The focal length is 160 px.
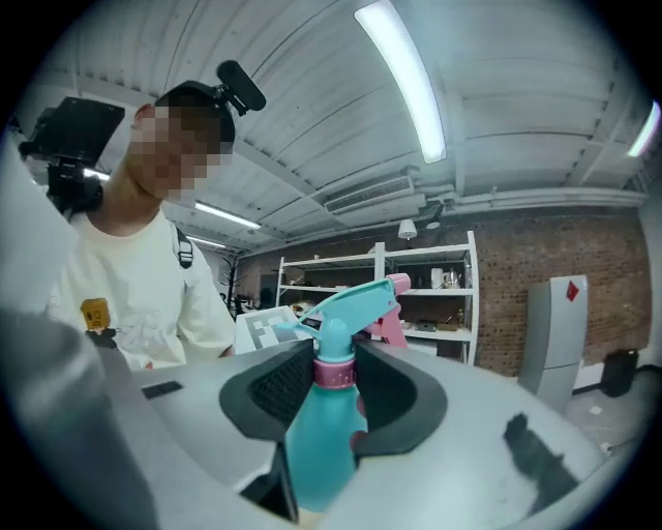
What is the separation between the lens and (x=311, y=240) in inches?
143.54

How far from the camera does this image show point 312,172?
1.969m

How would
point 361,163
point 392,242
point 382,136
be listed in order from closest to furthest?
point 382,136 → point 361,163 → point 392,242

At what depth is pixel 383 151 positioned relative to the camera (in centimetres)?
152.9

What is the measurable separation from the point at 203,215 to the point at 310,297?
3.324 m

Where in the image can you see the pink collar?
(333, 373)

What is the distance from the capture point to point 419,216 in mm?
2184

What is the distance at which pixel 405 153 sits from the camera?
1.501 metres

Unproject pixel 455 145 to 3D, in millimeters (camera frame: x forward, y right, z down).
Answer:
(1049, 1160, -1151)

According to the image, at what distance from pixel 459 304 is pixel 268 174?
3.010m

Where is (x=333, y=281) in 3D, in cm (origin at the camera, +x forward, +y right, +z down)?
(300.7, -2.4, 30.9)

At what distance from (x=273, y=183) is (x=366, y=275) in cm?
213.4

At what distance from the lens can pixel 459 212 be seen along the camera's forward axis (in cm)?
182.2

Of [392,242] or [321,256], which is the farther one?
[321,256]

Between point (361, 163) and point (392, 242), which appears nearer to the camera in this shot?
point (361, 163)

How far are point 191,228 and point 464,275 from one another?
6370 mm

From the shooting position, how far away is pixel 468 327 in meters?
1.487

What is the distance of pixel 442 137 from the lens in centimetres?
86.1
